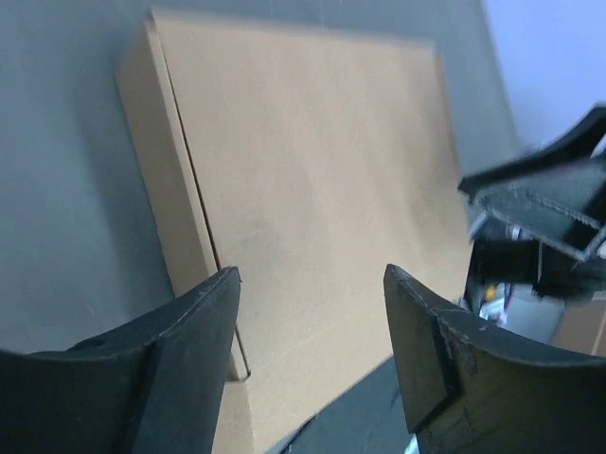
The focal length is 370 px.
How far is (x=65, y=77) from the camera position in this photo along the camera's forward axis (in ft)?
0.652

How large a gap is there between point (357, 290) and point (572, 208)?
0.159 meters

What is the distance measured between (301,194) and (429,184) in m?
0.140

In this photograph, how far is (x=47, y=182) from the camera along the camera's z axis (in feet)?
0.628

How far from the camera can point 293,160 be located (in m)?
0.213

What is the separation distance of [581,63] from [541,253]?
1.141 ft

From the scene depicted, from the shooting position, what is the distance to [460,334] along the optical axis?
0.080 m

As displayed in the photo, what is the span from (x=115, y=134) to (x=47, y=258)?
0.078 metres

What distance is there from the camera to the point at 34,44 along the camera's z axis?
0.625ft

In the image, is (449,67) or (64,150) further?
(449,67)

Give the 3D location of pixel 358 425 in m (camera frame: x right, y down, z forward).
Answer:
(0.045, 0.175, 0.326)

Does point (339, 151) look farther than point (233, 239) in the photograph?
Yes

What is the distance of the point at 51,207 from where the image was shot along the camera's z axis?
0.629 ft

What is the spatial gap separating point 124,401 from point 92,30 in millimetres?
223

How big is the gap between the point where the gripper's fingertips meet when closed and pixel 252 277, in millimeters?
54

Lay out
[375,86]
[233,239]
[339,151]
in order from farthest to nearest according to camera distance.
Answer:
[375,86]
[339,151]
[233,239]

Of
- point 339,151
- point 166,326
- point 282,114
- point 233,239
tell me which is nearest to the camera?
point 166,326

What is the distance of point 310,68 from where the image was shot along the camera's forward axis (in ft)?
0.741

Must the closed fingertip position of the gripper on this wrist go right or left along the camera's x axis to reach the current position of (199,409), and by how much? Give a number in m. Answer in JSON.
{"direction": "left", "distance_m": 0.031}

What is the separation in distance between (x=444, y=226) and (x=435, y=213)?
19 millimetres

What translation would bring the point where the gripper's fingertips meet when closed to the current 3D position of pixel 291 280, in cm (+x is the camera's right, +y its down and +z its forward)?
(-1.0, 1.1, 6.1)

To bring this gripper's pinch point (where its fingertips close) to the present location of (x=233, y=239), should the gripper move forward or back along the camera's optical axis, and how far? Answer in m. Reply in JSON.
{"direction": "forward", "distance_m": 0.038}

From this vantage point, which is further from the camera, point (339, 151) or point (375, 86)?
point (375, 86)

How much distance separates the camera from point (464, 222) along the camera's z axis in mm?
346

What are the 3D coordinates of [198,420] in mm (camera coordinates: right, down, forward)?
(-30, 52, 99)

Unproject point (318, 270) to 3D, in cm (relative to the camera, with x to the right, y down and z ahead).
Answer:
(0.6, 2.6, 22.5)

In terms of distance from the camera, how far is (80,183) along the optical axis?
0.658 ft
